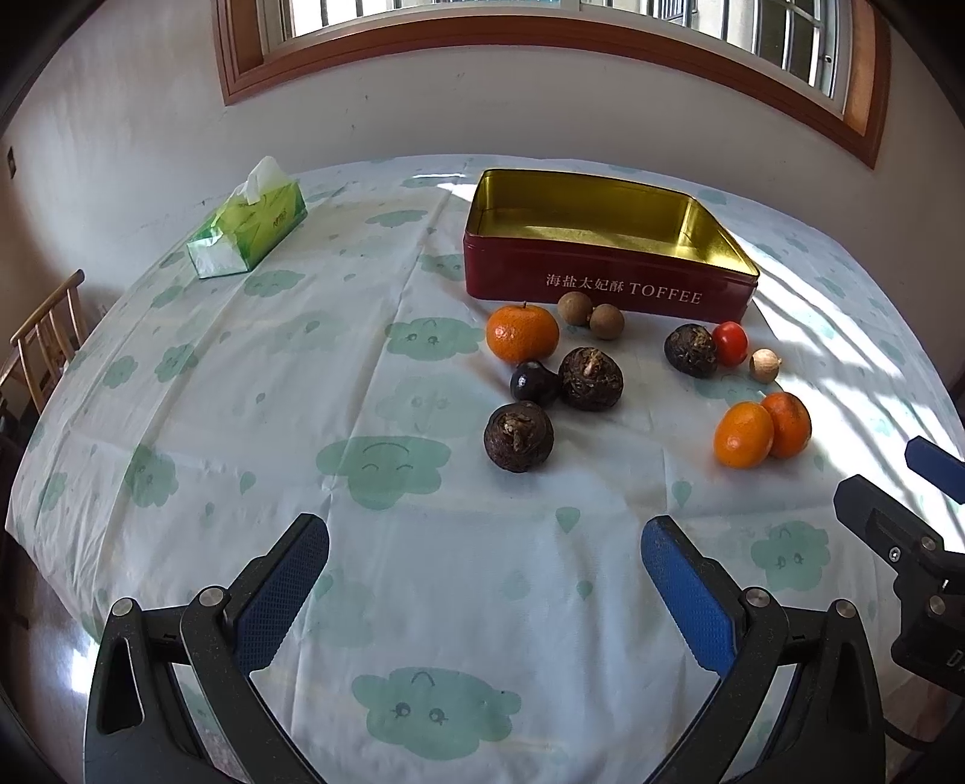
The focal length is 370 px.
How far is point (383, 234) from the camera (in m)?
0.341
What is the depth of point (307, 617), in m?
0.136
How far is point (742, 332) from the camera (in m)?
0.211
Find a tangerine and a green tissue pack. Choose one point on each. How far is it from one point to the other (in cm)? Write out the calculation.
Tangerine: pixel (520, 333), depth ≈ 20.2 cm
Green tissue pack: pixel (266, 205), depth ≈ 32.1 cm
Offset in the image plane ≈ 32.7 cm
Depth offset = 32.1 - 20.2 = 11.9 cm
Straight-line distance = √(offset in the image plane² + depth offset²) = √(32.7² + 11.9²) = 34.8 cm
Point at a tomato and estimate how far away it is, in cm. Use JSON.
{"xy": [728, 336], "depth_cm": 21.2}
